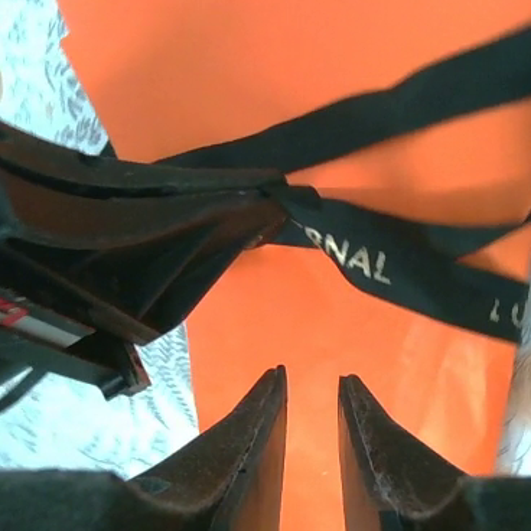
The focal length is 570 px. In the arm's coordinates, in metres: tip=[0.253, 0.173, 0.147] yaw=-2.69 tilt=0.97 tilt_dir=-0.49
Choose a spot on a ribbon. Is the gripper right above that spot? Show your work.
Ribbon: pixel (430, 270)
Where the gripper would land: (477, 335)
Error right in the picture ≈ -0.014 m
Error up in the picture ≈ 0.026 m
Picture right, in the arm's axes = (cos(yaw), sin(yaw)) = (cos(-2.69), sin(-2.69)) = (-0.900, -0.436)
Picture up, in the arm's axes = (-sin(yaw), cos(yaw)) = (0.436, -0.900)
Move = error right · picture right + error up · picture up = -0.014 · (-0.900, -0.436) + 0.026 · (0.436, -0.900) = (0.024, -0.017) m
New position = tip + move = (0.253, 0.173) + (0.024, -0.017) = (0.277, 0.156) m
Length of the move = √(0.024² + (-0.017)²) = 0.029 m
Lined up (within 0.02 m)? 0.029 ≥ 0.02, so no
